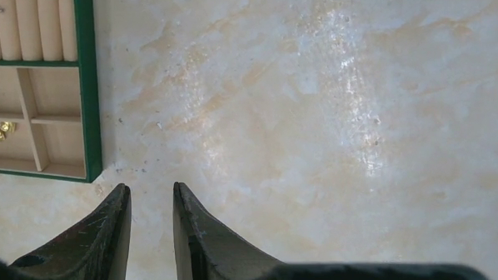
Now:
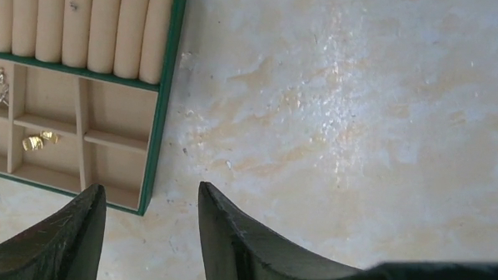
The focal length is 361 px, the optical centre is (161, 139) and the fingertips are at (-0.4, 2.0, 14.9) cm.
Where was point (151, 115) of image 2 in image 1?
[78, 89]
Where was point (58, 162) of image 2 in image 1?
[20, 151]
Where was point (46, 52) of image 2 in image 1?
out of view
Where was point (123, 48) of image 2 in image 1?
[46, 36]
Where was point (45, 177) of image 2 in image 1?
[9, 164]
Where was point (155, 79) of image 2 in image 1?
[74, 57]
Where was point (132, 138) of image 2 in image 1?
[72, 115]
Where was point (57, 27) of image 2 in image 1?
out of view
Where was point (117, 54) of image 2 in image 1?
[42, 42]
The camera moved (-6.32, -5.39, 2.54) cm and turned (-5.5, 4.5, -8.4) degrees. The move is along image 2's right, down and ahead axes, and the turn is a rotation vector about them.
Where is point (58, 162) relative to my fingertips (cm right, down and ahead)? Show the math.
Same point in image 1: (20, 151)
Lens distortion: small
With the camera's turn undone = (20, 151) rotated by (5.5, -4.5, 8.4) degrees = (-12, 93)
Parallax in x = -12 − 58 = -70 px
Pixels from centre = -12 − 161 = -173 px
Depth = (focal length × move right − pixels from centre × move ahead) ÷ parallax = (361 × (-6.32) − (-173) × 2.54) ÷ (-70) = (-2281.52 − (-439.42)) ÷ (-70) = -1842.1 ÷ (-70) = 26.3 cm
Right of the camera = (x − centre x) × depth ÷ focal length = (58 − 161) × 26.3 ÷ 361 = -7.5 cm
Down from the camera = (y − centre y) × depth ÷ focal length = (162 − 139) × 26.3 ÷ 361 = 1.7 cm
From the fingertips = (right, down, depth) − fingertips = (-7.5, 1.7, 26.3) − (-0.4, 2.0, 14.9) = (-7.1, -0.3, 11.4) cm
Between the fingers? no
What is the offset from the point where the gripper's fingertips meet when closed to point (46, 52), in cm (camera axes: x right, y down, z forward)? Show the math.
Same point in image 1: out of view, so can't triangulate
Depth ≈ 21.5 cm
Right of the camera = (x − centre x) × depth ÷ focal length = (46 − 161) × 21.5 ÷ 361 = -6.8 cm
Down from the camera = (y − centre y) × depth ÷ focal length = (52 − 139) × 21.5 ÷ 361 = -5.2 cm
From the fingertips = (right, down, depth) − fingertips = (-6.8, -5.2, 21.5) − (-0.4, 2.0, 14.9) = (-6.4, -7.2, 6.6) cm
Between the fingers? no
